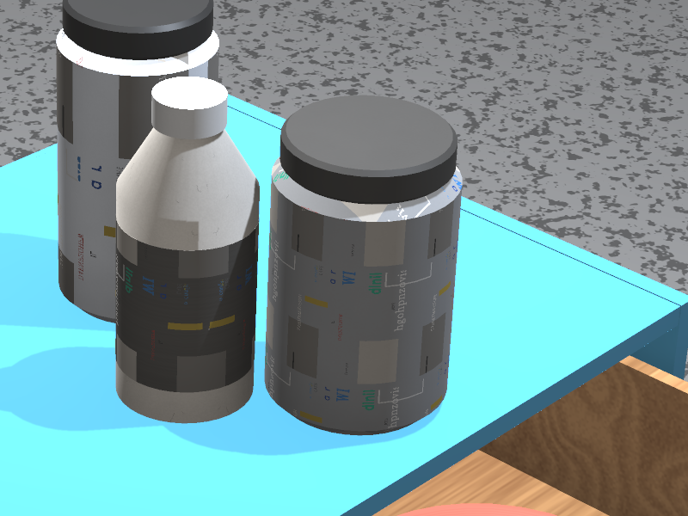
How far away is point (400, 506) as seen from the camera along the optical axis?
1.237m

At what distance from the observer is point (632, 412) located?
3.954 feet

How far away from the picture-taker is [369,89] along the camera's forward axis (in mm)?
2748

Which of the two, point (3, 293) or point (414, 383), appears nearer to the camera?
point (414, 383)

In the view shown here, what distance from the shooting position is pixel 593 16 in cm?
293.8

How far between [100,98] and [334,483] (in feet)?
0.619

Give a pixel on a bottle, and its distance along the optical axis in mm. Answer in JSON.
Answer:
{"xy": [186, 261], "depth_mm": 1044}

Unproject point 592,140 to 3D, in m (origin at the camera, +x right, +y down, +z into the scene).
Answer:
(0.251, -0.119, 2.668)

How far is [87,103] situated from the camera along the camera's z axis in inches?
43.12

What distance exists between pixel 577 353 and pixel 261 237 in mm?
168

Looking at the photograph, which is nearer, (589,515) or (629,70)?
(589,515)

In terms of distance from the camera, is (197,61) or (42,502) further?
(197,61)

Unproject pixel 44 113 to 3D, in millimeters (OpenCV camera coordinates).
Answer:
(-303, -146, 2665)

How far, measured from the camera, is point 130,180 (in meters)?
1.047

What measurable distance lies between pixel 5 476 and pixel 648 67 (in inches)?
73.50

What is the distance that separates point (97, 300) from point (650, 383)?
0.833 feet

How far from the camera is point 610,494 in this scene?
1.233 metres

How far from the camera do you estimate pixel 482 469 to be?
4.159 feet
